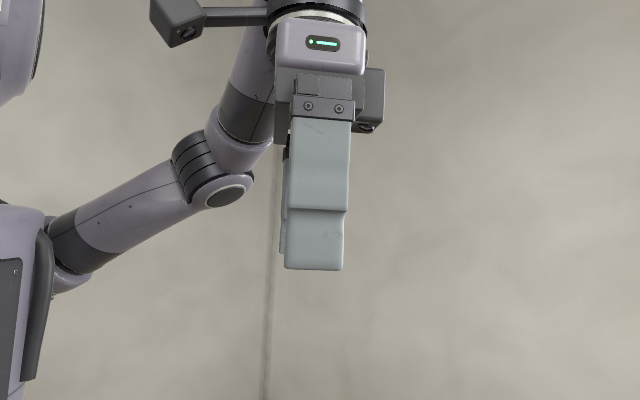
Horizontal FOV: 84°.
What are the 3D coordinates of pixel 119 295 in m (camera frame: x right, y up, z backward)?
(-0.884, -0.421, -1.571)

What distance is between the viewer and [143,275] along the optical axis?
5.432 feet

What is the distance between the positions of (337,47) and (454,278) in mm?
1599

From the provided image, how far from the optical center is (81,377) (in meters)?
1.45

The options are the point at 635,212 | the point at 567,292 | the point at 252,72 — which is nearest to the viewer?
the point at 252,72

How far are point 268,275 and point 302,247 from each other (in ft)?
7.21

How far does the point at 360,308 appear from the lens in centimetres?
188.3

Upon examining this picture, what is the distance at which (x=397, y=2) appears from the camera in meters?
1.93

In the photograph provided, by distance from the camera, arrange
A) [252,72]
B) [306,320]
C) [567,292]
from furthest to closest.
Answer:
[306,320], [567,292], [252,72]

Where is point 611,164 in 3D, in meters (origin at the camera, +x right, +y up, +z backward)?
(1.073, 0.131, -1.312)

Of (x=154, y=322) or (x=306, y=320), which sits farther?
(x=306, y=320)

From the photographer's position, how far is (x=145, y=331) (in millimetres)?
1659

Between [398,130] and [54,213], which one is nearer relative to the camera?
[54,213]

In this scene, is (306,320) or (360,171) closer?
(360,171)

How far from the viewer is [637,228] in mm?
1251

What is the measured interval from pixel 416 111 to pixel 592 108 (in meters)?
0.71

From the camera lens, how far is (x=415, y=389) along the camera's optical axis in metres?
1.67

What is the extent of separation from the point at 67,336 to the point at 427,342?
1.52m

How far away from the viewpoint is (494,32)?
1.61 meters

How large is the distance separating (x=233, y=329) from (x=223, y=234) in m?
0.56

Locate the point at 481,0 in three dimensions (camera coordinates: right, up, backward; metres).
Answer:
(0.751, 0.927, -1.656)

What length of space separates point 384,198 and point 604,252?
3.017ft

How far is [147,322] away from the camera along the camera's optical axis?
5.470 ft
